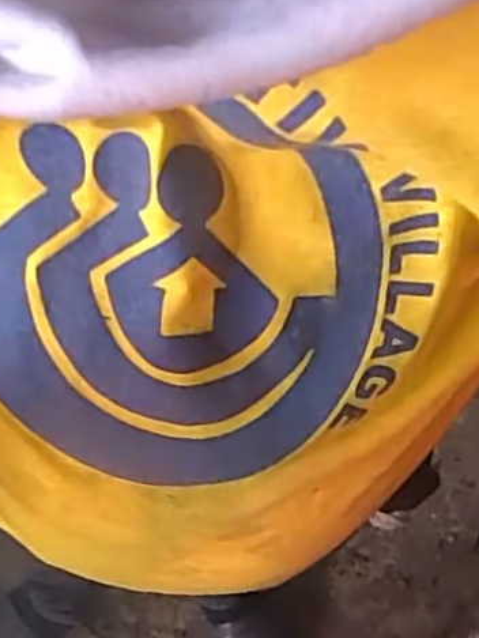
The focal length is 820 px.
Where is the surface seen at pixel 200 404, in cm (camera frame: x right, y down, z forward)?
(-1.3, 2.8, 26.2)

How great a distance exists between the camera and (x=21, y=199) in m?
0.250

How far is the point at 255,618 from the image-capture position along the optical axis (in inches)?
44.34

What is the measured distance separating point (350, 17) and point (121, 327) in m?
0.131

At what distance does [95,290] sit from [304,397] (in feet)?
0.243

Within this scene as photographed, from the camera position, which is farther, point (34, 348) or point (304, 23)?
point (34, 348)

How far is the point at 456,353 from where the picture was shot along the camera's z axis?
0.288 m

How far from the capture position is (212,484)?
27.9cm

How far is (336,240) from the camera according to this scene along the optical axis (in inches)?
9.71

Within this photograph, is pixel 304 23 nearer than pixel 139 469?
Yes

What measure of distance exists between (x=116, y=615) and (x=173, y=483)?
3.195 feet

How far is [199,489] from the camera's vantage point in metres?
0.280

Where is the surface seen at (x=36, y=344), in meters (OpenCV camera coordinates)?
(-0.065, 0.009, 0.263)

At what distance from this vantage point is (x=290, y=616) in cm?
114.1

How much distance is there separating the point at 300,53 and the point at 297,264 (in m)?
0.106

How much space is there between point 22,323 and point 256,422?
0.082 m

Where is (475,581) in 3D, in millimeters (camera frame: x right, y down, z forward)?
(368, 407, 1248)

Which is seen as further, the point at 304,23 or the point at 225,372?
the point at 225,372

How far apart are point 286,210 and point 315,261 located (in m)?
0.017

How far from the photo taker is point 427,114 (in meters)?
0.202

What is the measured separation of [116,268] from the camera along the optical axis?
0.247 metres
